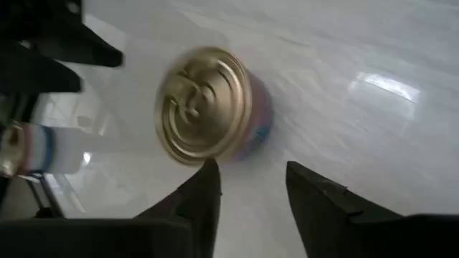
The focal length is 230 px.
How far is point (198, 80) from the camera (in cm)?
17.6
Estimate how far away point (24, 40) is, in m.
0.188
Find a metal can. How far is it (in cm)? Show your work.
Location: (214, 113)
Edge pixels: (205, 47), (218, 159)
Span in the image = √((218 − 205)² + (159 − 47)²) = 113 px
Real span ≈ 8.5 cm
Depth = focal length × real span / span in the image = 230 × 8.5 / 113 = 17.3 cm
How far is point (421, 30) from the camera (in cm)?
14.3
